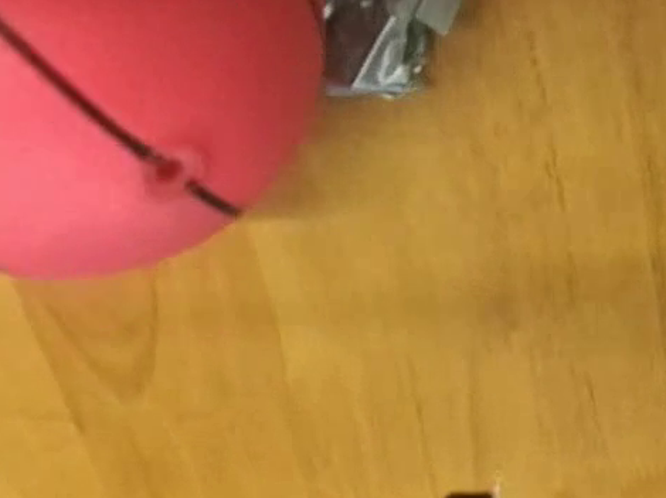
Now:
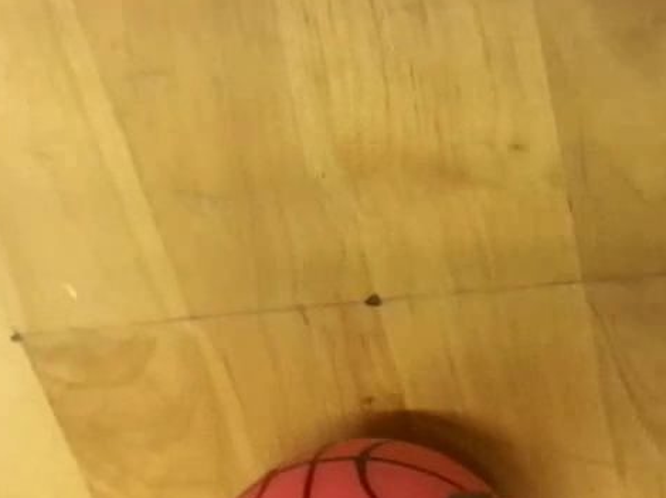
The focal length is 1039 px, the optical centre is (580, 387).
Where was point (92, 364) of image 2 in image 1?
out of view
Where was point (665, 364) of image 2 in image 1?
[99, 297]
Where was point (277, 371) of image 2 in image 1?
out of view
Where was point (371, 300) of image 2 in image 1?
out of view
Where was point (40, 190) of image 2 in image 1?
out of view
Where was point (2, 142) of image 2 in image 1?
out of view
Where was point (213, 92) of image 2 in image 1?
out of view
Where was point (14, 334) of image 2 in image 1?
out of view
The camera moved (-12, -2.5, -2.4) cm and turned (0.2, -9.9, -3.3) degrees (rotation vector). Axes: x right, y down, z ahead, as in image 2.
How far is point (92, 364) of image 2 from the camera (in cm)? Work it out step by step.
Match in image 1: out of view, so can't triangulate
Estimated depth ≈ 40.8 cm
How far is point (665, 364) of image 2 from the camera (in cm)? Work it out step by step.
Match in image 1: (99, 297)
Lens distortion: small
Without the rotation = (99, 297) rotated by (-0.2, 9.9, 3.3) degrees = (308, 285)
Disparity in x = 308 - 665 = -357 px
Pixels from centre = 308 - 580 = -272 px
Depth = (focal length * move right - pixels from centre * move ahead) / disparity = (1039 * (-12) - (-272) * (-2.4)) / (-357) = (-12468 - 652.8) / (-357) = -13120.8 / (-357) = 36.8 cm
